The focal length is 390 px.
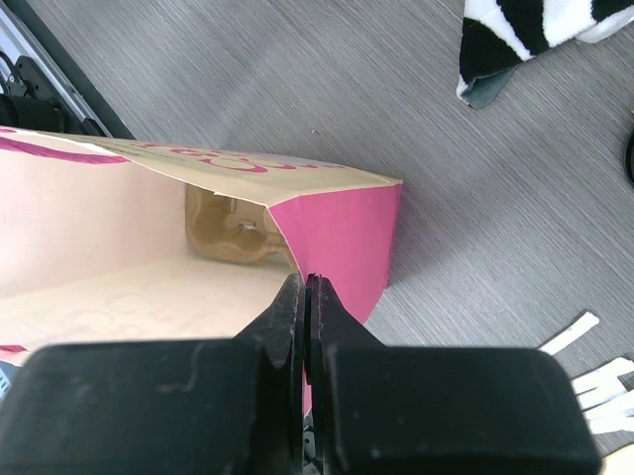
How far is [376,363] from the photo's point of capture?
0.034 m

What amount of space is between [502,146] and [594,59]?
89 mm

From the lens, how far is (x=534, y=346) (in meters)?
0.349

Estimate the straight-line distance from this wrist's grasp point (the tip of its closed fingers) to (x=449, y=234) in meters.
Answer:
0.246

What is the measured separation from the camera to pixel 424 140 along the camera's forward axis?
35.5 cm

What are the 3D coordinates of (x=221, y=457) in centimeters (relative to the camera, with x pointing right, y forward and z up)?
(-0.8, 3.0, -1.7)

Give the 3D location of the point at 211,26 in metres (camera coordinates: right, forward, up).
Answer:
(-0.115, 0.415, 0.228)

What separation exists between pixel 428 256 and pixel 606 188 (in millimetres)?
153

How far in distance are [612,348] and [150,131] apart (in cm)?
52.6

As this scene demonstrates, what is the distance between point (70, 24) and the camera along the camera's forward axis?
19.05 inches

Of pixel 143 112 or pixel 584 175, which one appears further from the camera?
pixel 143 112

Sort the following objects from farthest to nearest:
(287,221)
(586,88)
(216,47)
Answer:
(216,47) → (586,88) → (287,221)

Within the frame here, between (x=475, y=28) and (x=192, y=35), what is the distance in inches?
11.63

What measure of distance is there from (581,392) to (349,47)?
37.8 cm

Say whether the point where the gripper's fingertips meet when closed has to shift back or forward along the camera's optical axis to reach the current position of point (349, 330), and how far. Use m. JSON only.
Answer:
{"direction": "back", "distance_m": 0.059}

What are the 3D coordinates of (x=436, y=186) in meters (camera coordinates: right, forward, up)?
(0.109, 0.358, 0.047)

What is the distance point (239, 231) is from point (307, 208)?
27.1 cm

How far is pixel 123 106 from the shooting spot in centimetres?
47.6

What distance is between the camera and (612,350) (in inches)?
12.88

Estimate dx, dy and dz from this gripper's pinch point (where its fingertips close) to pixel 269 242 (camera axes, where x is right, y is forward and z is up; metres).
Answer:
(-0.047, 0.250, 0.012)

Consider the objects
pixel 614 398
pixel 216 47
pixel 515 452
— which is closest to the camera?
pixel 515 452

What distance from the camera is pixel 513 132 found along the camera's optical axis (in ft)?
1.076

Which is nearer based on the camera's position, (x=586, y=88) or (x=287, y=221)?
(x=287, y=221)

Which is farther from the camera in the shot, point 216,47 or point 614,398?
point 216,47

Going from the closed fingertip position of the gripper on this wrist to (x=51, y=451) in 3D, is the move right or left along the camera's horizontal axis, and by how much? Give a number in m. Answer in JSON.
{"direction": "left", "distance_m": 0.018}

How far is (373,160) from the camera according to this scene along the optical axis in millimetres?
375

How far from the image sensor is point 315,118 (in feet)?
1.278
